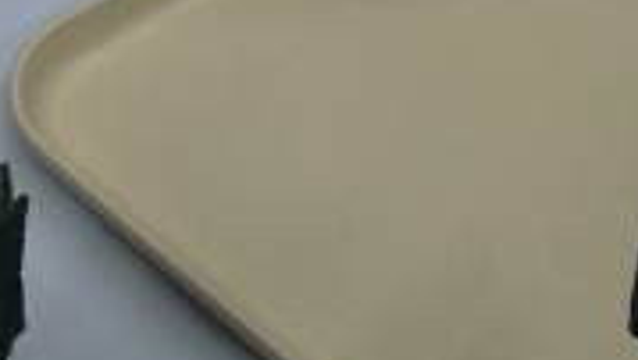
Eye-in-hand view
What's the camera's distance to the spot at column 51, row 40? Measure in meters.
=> 0.208 m
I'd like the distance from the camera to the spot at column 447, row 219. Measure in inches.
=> 7.7 in
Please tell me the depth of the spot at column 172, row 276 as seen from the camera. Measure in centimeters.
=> 17.1 cm
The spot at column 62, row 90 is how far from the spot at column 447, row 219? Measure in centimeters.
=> 10.8 cm
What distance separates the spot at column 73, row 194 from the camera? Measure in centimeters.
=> 18.9 cm
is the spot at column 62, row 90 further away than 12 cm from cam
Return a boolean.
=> true
